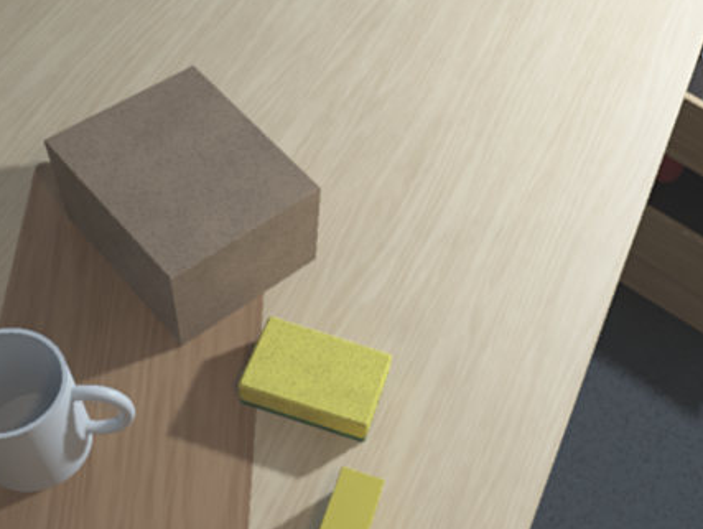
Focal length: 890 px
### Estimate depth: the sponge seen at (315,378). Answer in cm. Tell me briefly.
66.1 centimetres from the camera.

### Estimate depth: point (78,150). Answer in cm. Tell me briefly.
68.6 centimetres from the camera.

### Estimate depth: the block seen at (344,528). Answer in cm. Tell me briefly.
58.3 centimetres from the camera.

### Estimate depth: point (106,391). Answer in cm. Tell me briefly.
59.0 centimetres from the camera.

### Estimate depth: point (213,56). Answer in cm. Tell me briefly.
89.0 centimetres from the camera.

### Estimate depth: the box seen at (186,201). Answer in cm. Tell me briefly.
66.7 centimetres from the camera.

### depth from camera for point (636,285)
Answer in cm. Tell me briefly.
166.6 centimetres.

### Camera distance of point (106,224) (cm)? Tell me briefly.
Roughly 68.2 centimetres from the viewpoint.

